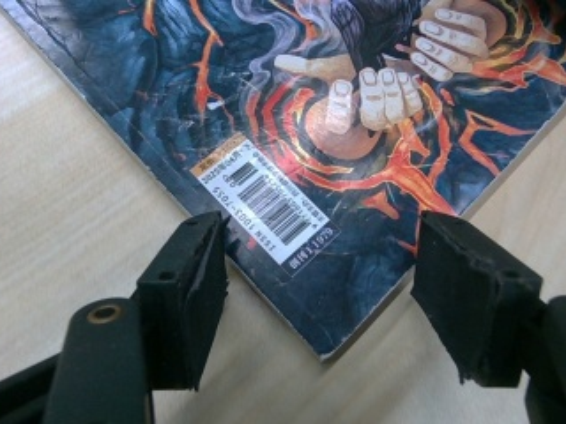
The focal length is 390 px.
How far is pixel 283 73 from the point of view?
122mm

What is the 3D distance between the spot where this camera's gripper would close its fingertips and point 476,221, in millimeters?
46

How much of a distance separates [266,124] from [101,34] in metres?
0.069

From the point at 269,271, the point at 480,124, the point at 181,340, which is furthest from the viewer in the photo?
the point at 480,124

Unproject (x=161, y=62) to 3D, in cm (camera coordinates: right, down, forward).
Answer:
(-3.9, -4.8, 12.3)

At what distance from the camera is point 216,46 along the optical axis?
0.125 m

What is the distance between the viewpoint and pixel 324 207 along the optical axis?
0.102 m

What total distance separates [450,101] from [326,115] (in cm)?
4.1

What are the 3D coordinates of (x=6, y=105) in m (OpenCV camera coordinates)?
(-0.093, -0.036, 0.131)

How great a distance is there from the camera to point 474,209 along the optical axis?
113mm

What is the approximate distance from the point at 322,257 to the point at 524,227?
0.071 m

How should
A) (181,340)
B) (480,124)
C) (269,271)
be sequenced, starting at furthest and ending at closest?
(480,124)
(269,271)
(181,340)

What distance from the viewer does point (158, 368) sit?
0.224 feet

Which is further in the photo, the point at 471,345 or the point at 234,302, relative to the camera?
the point at 234,302

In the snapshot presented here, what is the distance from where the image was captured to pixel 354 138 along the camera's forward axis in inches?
4.41

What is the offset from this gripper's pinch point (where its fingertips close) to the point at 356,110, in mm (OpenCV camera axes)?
(10, -39, 3)

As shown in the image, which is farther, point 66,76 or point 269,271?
point 66,76

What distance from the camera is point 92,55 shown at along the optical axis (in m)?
0.131

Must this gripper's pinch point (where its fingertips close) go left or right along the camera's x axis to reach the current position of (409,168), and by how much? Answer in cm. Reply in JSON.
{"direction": "right", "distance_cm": 2.4}

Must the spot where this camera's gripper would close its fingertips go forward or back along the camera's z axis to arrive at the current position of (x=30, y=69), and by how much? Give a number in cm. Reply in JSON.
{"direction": "forward", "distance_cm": 2.3}

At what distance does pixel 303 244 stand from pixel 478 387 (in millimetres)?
62

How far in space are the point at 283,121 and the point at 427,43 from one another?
2.40 inches

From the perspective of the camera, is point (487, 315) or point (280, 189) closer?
point (487, 315)

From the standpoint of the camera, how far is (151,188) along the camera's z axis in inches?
4.74

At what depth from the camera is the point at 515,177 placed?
0.127 meters

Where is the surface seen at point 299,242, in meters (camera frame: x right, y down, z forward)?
(0.004, 0.008, 0.099)

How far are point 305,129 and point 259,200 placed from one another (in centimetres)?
2.7
